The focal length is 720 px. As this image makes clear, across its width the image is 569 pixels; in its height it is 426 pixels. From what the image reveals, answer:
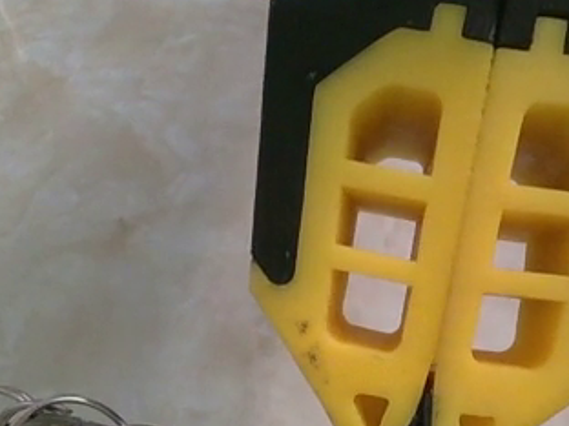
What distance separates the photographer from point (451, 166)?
0.280ft

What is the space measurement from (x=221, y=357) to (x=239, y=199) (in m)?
0.08

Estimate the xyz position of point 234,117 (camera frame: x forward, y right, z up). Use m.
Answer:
(0.370, -0.024, 0.048)

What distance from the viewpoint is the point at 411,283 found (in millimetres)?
89

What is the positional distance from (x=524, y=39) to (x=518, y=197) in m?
0.02

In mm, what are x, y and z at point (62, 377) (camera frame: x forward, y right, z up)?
(272, -81, -61)

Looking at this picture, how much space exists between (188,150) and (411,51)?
0.913ft

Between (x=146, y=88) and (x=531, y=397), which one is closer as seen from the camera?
(x=531, y=397)

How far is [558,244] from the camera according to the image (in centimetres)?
9.0

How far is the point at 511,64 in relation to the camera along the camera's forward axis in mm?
81

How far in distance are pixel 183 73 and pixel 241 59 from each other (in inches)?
1.29

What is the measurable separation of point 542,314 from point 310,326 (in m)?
0.03

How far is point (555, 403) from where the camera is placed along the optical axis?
0.297 feet

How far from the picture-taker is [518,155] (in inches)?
3.44

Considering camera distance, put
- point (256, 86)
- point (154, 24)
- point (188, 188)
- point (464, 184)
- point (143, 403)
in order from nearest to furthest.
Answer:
point (464, 184) → point (143, 403) → point (188, 188) → point (256, 86) → point (154, 24)

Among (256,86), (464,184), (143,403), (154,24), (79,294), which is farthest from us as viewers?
(154,24)

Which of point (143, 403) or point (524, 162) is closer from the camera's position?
point (524, 162)

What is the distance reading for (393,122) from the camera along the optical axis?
95mm

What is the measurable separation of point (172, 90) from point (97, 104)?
0.04m

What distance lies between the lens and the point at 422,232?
0.09 m

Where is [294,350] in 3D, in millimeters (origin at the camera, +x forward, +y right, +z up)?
(95, 1, -18)

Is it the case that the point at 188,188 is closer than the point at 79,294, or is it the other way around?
the point at 79,294

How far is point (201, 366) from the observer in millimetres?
269
